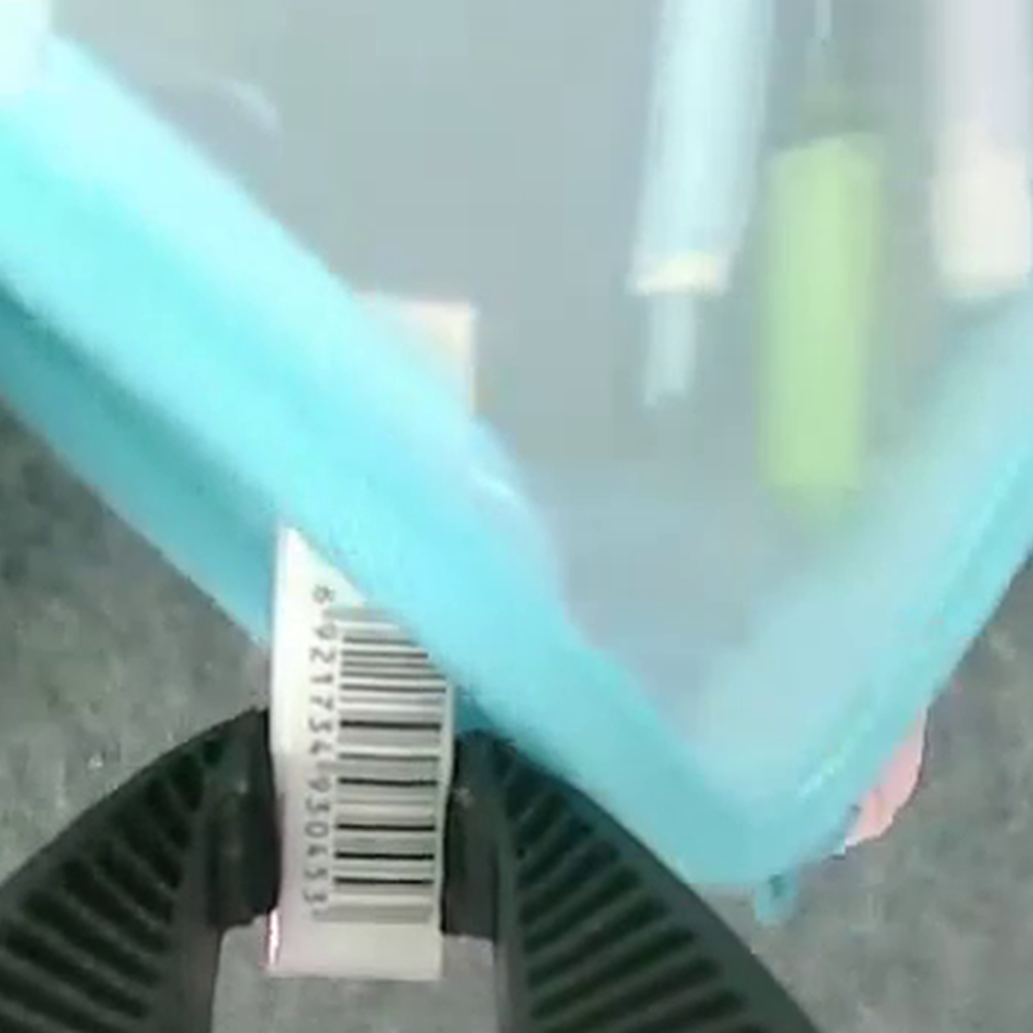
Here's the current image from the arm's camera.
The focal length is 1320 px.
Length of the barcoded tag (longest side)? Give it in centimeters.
~3.6cm.

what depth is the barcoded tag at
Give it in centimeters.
~12.7cm.

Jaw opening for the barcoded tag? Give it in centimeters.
~1.7cm.

